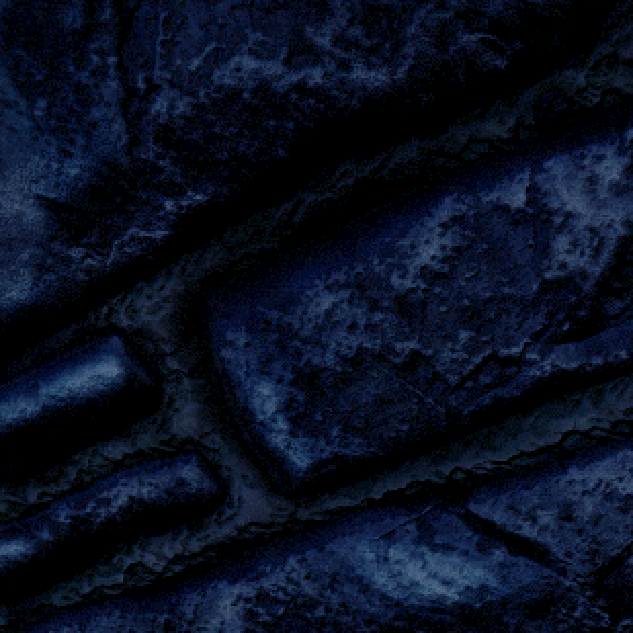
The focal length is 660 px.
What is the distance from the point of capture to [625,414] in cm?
106

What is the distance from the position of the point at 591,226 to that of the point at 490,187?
0.16 meters

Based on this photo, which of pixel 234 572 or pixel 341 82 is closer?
pixel 341 82

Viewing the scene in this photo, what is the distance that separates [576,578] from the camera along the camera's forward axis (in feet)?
3.84

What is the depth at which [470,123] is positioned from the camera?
916mm

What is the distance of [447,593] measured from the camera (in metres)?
1.19

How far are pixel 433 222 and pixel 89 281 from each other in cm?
53

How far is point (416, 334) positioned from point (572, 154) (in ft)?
1.10

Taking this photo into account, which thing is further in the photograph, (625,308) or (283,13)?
(625,308)

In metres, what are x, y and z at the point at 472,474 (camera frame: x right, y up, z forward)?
(0.25, -0.26, 1.10)

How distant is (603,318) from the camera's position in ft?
3.31

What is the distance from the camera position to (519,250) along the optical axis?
3.20 feet

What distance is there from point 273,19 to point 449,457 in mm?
723

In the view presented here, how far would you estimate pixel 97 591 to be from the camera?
1.21 metres

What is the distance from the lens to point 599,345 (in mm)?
1023

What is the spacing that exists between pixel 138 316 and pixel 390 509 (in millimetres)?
532

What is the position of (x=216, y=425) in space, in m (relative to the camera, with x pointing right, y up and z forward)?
(-0.17, -0.18, 1.08)

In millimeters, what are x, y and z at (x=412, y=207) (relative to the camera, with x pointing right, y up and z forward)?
(137, 159, 956)

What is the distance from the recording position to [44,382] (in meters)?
1.06

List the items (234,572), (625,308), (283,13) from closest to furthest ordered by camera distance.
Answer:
(283,13) < (625,308) < (234,572)

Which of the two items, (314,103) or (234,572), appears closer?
(314,103)

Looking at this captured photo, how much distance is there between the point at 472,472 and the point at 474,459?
0.02 meters

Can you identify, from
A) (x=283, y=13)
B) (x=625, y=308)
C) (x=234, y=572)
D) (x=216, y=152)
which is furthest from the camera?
(x=234, y=572)
